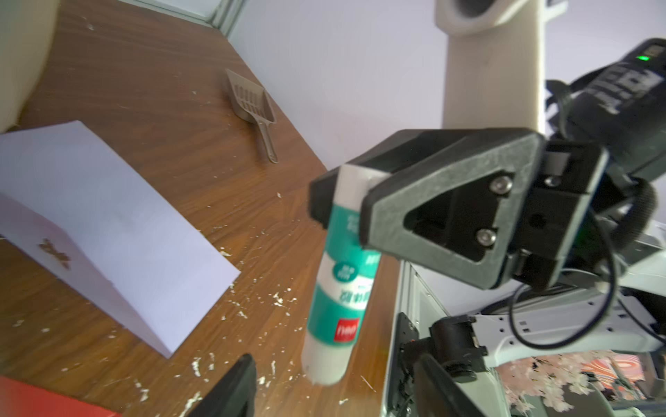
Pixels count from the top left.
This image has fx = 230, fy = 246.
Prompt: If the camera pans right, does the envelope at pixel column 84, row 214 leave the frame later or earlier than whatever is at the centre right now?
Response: earlier

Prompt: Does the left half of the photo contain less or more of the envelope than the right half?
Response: more

